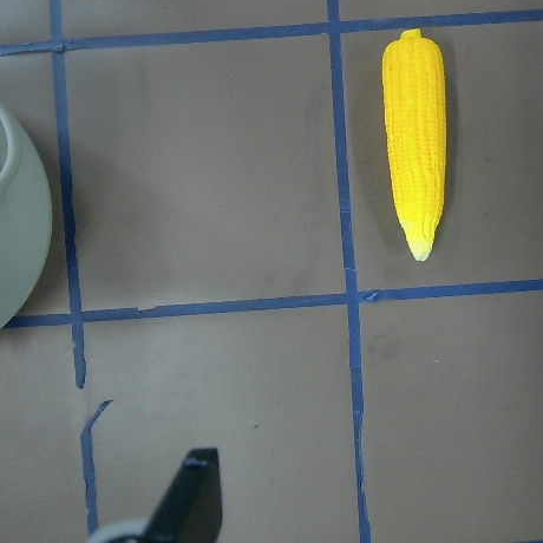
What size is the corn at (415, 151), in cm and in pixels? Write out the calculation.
True span: about 18.9 cm
Opposite edges: (412, 30), (419, 260)
Span in the image = sqrt((419 - 412)^2 + (260 - 30)^2) = 230 px
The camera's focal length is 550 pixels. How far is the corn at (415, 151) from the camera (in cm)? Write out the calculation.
Depth = focal length * true span / span in the image = 550 * 18.9 / 230 = 45.2 cm
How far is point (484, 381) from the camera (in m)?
0.491
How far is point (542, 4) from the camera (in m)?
0.481
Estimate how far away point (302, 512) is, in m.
0.492
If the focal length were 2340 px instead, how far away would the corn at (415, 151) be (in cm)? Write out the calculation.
Depth = focal length * true span / span in the image = 2340 * 18.9 / 230 = 192.3 cm
